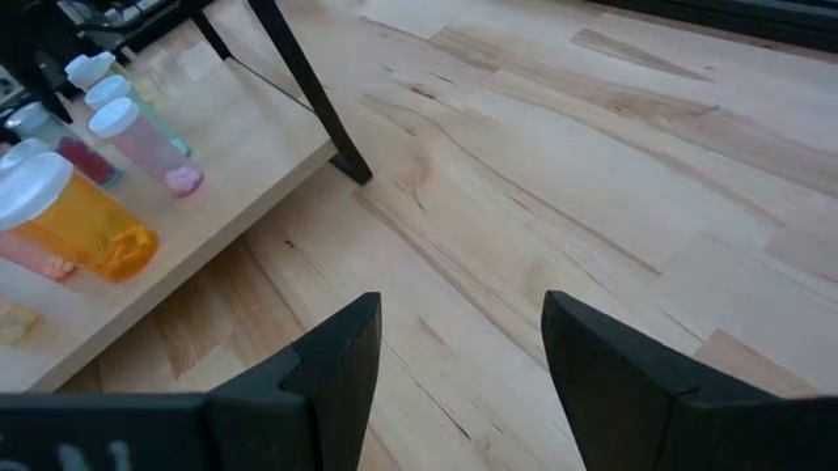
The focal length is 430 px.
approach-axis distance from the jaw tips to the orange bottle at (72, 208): 0.107 metres.
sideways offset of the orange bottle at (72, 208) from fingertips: 0.185 metres to the left.
